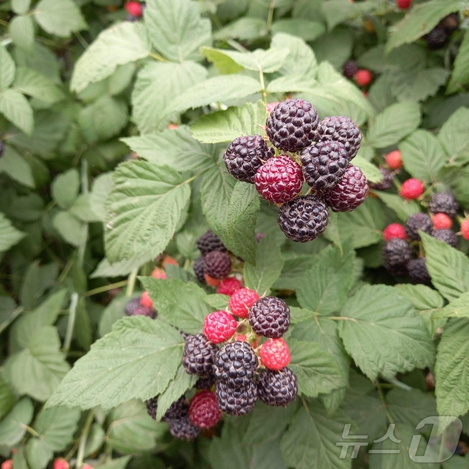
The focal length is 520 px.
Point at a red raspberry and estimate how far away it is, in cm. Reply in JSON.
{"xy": [279, 179], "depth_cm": 14.7}
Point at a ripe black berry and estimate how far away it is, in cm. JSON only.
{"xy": [292, 125], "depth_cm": 14.9}
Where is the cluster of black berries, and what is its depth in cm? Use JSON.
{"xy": [313, 169], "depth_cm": 14.8}
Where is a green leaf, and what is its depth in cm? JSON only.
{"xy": [123, 365], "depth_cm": 18.2}
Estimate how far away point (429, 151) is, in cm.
22.8
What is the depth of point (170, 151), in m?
0.199
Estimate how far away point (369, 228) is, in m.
0.232
